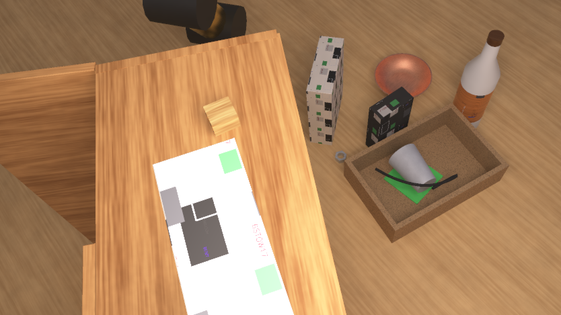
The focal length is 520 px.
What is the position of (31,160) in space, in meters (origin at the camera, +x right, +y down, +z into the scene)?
(-0.419, 0.005, 0.876)

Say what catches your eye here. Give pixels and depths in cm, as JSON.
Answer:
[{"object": "bowl", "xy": [403, 74], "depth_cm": 138.4}, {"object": "block", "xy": [222, 116], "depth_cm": 61.0}, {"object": "box", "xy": [389, 116], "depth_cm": 115.2}]

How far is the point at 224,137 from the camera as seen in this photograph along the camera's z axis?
0.622 metres

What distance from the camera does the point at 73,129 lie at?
80.8 centimetres

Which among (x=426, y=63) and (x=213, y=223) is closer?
(x=213, y=223)

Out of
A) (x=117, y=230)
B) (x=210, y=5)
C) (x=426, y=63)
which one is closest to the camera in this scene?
(x=117, y=230)

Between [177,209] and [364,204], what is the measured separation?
91.3cm

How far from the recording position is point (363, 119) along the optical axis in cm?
133.1

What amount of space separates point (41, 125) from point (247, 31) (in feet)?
2.732

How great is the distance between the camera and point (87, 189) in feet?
3.226

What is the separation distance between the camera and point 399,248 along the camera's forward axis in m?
1.156

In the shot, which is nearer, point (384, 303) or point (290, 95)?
point (290, 95)

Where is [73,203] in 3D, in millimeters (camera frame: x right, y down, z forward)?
(-409, 92, 1030)

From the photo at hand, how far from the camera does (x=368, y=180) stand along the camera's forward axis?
124.2cm

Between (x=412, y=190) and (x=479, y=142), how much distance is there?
186 mm

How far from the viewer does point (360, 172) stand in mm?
1254

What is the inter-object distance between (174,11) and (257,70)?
440mm

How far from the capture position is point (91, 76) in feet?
2.310
